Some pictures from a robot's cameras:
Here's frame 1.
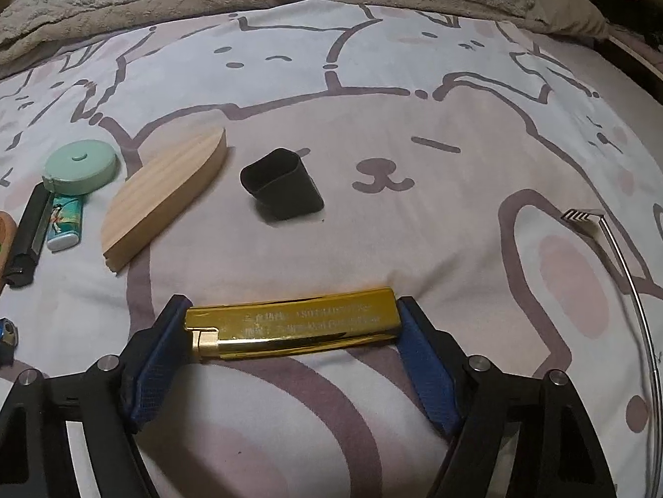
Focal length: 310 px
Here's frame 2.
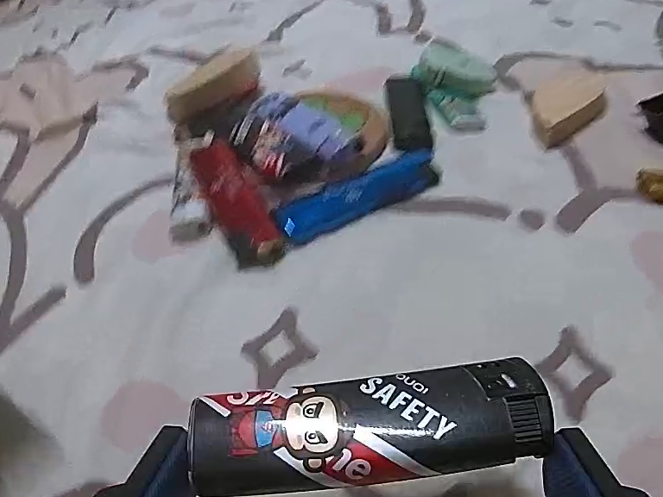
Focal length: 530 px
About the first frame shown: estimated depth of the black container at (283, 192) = 0.132 metres
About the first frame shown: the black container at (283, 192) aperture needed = 0.025 metres
